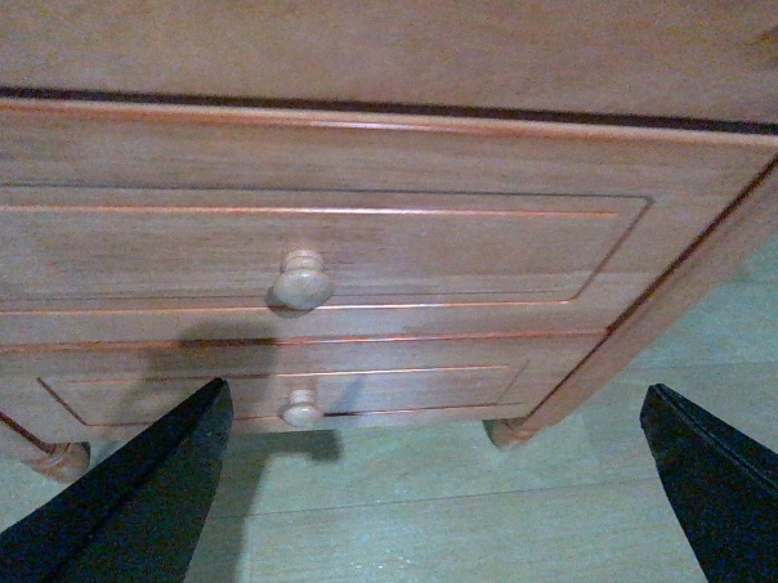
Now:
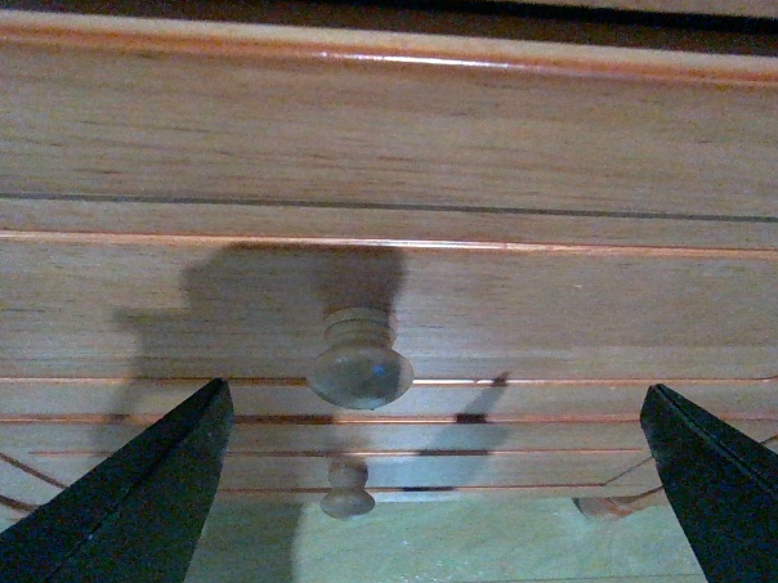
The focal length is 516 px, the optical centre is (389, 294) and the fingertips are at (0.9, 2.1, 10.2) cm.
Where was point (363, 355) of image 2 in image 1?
[302, 278]
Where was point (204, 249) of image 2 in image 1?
[215, 215]
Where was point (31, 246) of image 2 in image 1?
[119, 214]
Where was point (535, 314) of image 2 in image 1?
[403, 253]
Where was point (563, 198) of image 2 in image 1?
[401, 184]
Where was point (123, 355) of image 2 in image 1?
[160, 288]
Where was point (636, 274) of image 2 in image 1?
[453, 226]
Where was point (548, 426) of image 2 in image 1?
[434, 343]
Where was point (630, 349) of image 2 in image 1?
[468, 277]
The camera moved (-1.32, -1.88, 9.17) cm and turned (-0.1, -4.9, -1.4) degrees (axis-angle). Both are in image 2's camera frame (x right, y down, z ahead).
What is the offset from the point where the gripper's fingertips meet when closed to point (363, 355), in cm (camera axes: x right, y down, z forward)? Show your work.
In image 1: (302, 278)
Lens distortion: small
Without the rotation = (302, 278) rotated by (0.1, 4.9, 1.4) degrees = (347, 276)
Disparity in y = 276 − 355 = -79 px
Pixels from centre = 276 − 294 = -18 px
Depth = (focal length × move down − pixels from centre × move ahead) ÷ disparity = (516 × (-1.88) − (-18) × 9.17) ÷ (-79) = (-970.08 − (-165.06)) ÷ (-79) = -805.02 ÷ (-79) = 10.2 cm
Right of the camera = (x − centre x) × depth ÷ focal length = (363 − 389) × 10.2 ÷ 516 = -0.5 cm
Down from the camera = (y − centre y) × depth ÷ focal length = (355 − 294) × 10.2 ÷ 516 = 1.2 cm
Offset = (right, down, depth) − fingertips = (-0.5, 1.2, 10.2) − (0.9, 2.1, 10.2) = (-1.4, -0.9, 0.0) cm
Would closing now pinch that exact spot? yes
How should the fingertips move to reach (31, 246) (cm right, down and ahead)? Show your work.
In image 1: (119, 214)
Lens distortion: small
Without the rotation = (119, 214) rotated by (0.1, 4.9, 1.4) degrees = (175, 210)
Disparity in x = 175 − 31 = 144 px
Pixels from centre = 175 − 389 = -214 px
Depth = (focal length × move right − pixels from centre × move ahead) ÷ disparity = (516 × (-1.32) − (-214) × 9.17) ÷ 144 = (-681.12 − (-1962.38)) ÷ 144 = 1281.26 ÷ 144 = 8.9 cm
Right of the camera = (x − centre x) × depth ÷ focal length = (31 − 389) × 8.9 ÷ 516 = -6.2 cm
Down from the camera = (y − centre y) × depth ÷ focal length = (246 − 294) × 8.9 ÷ 516 = -0.8 cm
Offset = (right, down, depth) − fingertips = (-6.2, -0.8, 8.9) − (0.9, 2.1, 10.2) = (-7.1, -2.9, -1.3) cm
Would closing now pinch that exact spot? no
